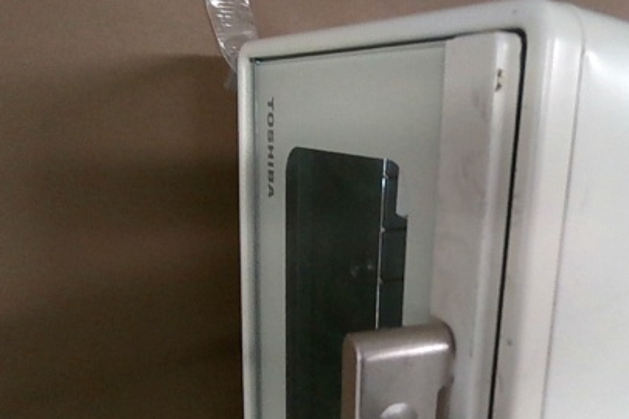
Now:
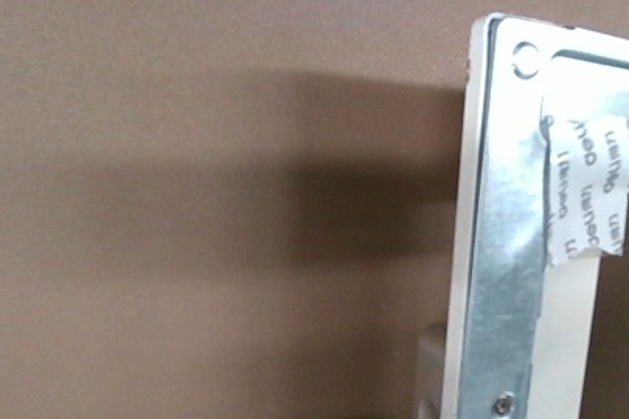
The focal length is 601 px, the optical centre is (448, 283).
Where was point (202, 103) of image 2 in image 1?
out of view
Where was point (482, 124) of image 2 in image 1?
moved
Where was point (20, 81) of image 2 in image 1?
out of view
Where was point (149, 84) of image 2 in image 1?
out of view
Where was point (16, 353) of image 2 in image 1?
out of view
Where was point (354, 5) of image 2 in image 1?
out of view
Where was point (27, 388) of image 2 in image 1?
out of view
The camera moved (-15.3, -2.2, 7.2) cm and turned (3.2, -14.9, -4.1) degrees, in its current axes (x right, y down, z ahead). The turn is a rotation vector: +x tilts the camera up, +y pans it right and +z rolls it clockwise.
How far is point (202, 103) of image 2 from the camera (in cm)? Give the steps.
Same point in image 1: out of view, so can't triangulate
Depth by eye ≈ 15.3 cm
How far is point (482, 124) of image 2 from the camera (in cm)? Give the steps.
Same point in image 1: it moved, so can't triangulate
Depth by eye ≈ 12.0 cm
